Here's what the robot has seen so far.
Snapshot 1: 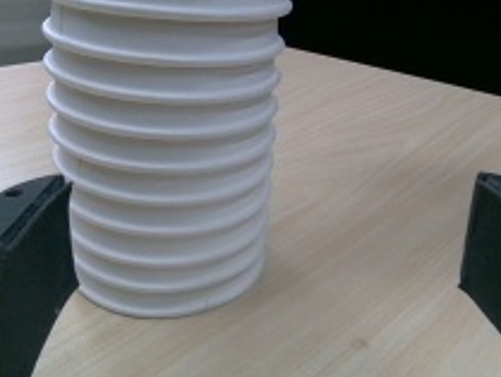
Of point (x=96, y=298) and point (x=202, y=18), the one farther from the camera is point (x=96, y=298).
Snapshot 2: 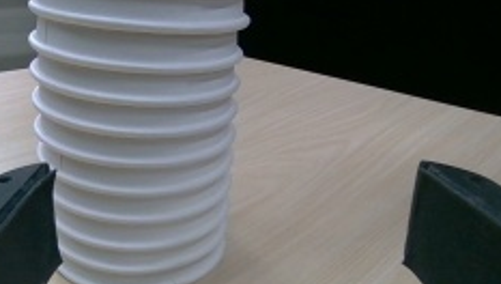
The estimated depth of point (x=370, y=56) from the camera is 70.2 cm.
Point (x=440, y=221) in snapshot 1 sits 28.0 cm from the camera.
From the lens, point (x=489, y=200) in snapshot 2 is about 8.9 cm away.
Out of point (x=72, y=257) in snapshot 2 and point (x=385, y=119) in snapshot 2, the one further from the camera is point (x=385, y=119) in snapshot 2.
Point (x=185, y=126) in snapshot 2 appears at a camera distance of 17.4 cm.
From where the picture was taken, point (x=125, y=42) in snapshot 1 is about 15.4 cm away.
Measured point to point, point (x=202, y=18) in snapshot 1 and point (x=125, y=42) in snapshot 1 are 2.4 cm apart.
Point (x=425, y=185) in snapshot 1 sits 31.9 cm from the camera.
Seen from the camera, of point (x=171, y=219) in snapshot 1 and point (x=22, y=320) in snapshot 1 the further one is point (x=171, y=219) in snapshot 1.
